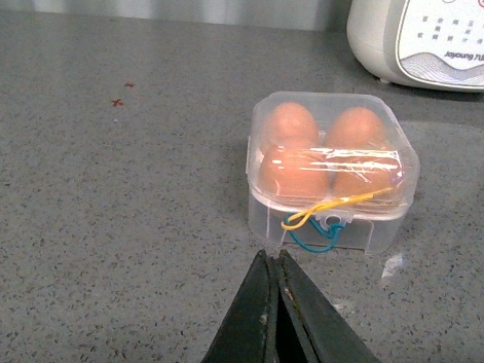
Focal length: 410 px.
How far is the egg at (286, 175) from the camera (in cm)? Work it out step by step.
True span ≈ 4.1 cm
Opposite edges: (259, 173), (329, 180)
Span in pixels = √((329 - 259)² + (180 - 173)²) = 70 px
Distance from the camera = focal length · true span / span in pixels = 410 · 4.1 / 70 = 24.0 cm
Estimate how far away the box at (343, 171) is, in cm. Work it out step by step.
True span ≈ 9.8 cm
Opposite edges: (246, 168), (417, 175)
Span in pixels = √((417 - 246)² + (175 - 168)²) = 171 px
Distance from the camera = focal length · true span / span in pixels = 410 · 9.8 / 171 = 23.5 cm
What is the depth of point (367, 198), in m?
0.229
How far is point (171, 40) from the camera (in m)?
0.612
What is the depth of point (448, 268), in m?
0.247
